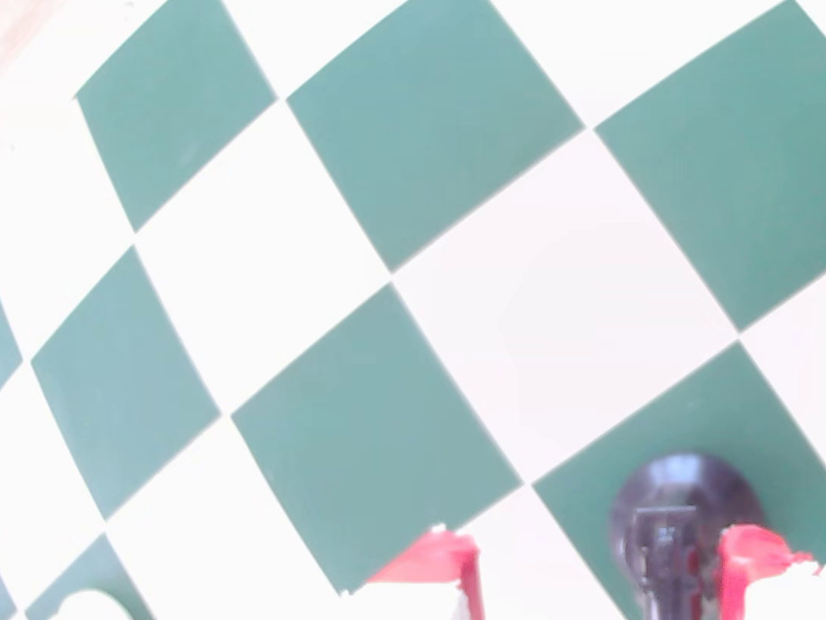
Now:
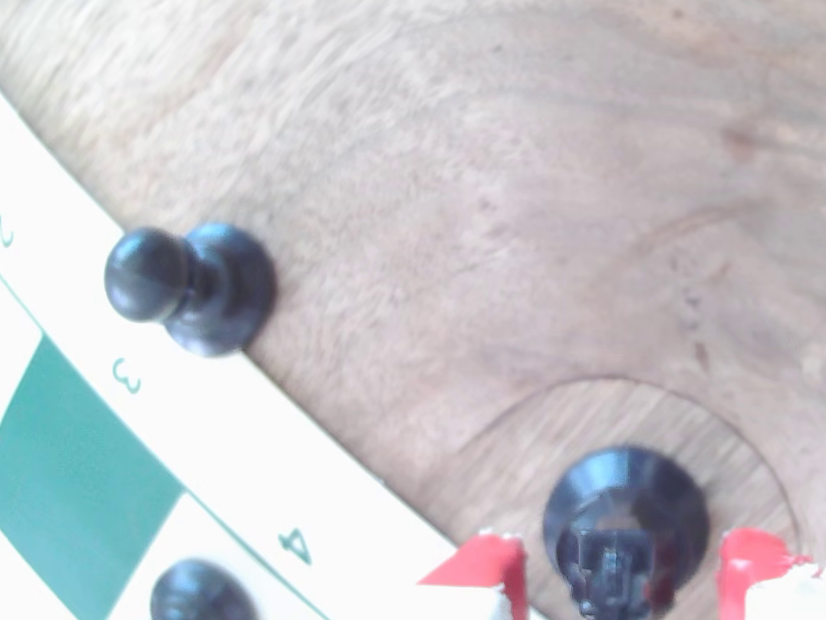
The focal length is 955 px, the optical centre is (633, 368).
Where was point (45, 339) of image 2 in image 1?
[784, 3]
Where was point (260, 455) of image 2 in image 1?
out of view
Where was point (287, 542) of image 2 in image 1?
out of view
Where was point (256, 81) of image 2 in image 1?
out of view
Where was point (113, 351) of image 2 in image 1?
out of view
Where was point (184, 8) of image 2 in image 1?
out of view
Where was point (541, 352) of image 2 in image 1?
out of view
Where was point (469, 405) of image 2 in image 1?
out of view
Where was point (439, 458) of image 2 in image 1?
out of view
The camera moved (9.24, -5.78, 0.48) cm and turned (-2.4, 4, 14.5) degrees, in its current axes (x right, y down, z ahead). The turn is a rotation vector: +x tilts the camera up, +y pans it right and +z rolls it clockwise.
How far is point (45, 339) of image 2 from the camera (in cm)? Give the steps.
Match in image 1: (784, 3)
Lens distortion: too large to triangulate
Estimated depth ≈ 12.4 cm
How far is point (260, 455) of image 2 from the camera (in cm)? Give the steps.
Match in image 1: out of view, so can't triangulate
Estimated depth ≈ 12.4 cm
